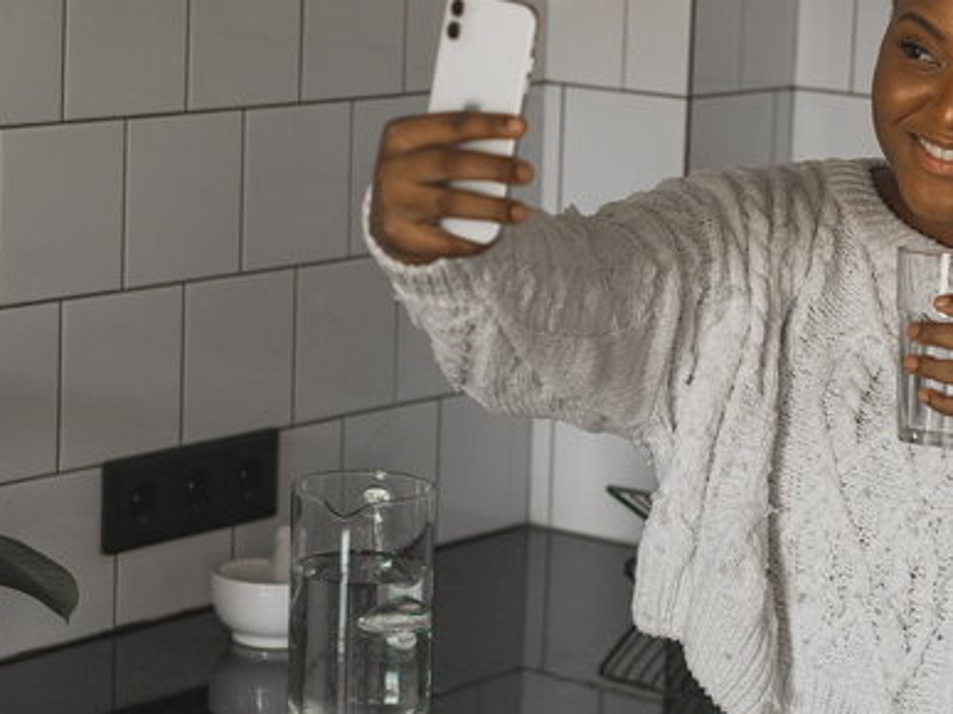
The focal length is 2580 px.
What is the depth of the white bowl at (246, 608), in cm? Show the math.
Edges: (254, 557), (254, 648)
Actual size: about 7.7 cm
Size in the image = 648 - 557 = 91 px
Distance = focal length * actual size / size in the image = 2580 * 7.7 / 91 = 218.3 cm
